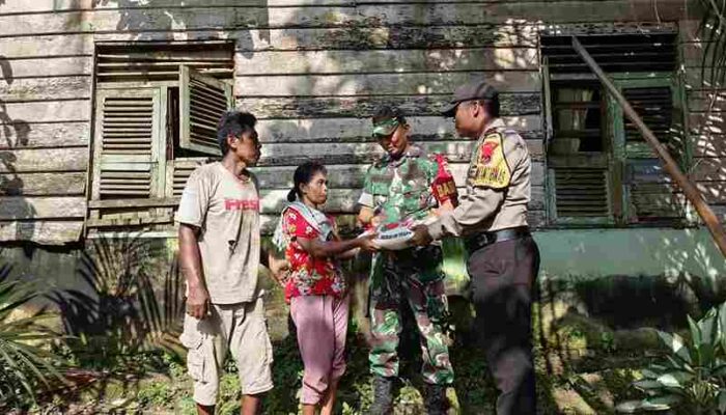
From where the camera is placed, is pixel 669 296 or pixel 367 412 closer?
pixel 367 412

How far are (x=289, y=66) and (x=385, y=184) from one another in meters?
2.11

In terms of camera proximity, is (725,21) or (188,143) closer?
(725,21)

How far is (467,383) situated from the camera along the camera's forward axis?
4441 millimetres

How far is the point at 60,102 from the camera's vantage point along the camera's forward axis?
554cm

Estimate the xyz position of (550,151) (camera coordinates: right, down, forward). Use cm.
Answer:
(170, -50, 561)

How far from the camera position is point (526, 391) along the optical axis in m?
2.85

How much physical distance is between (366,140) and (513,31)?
1642mm

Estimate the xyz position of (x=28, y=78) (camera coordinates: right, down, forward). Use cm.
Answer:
(-302, -117, 558)

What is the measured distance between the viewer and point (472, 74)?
5.51m

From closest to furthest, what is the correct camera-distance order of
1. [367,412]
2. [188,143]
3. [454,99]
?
1. [454,99]
2. [367,412]
3. [188,143]

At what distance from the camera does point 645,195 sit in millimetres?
5453

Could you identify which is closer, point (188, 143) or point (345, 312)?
point (345, 312)

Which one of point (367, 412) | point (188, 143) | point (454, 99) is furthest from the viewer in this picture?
point (188, 143)

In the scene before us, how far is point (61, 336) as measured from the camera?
14.1 ft

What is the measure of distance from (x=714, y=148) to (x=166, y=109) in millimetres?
4880

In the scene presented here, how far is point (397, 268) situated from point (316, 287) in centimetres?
52

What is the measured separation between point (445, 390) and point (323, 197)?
54.0 inches

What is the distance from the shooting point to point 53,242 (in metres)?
5.34

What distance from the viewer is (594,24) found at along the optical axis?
18.1 ft

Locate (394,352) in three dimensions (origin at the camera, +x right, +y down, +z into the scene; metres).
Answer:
(0.19, 0.86, 3.68)

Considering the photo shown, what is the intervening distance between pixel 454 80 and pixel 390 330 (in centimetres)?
266

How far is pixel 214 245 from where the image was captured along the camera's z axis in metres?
3.31
